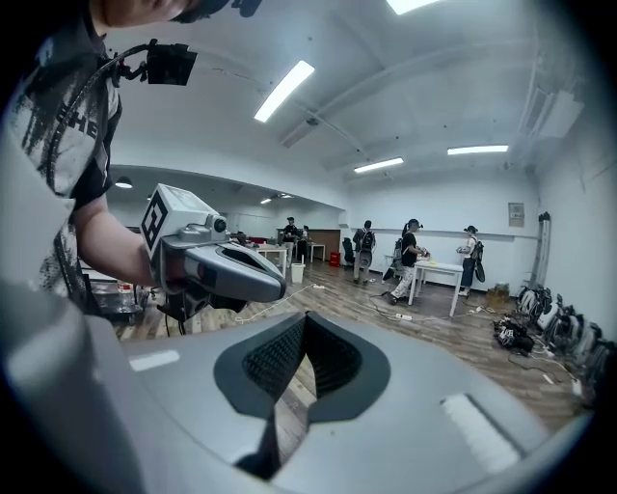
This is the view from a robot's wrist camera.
How far would I have to move to get from the white table located at (439, 265) to pixel (441, 220) in a straight line? 7 ft.
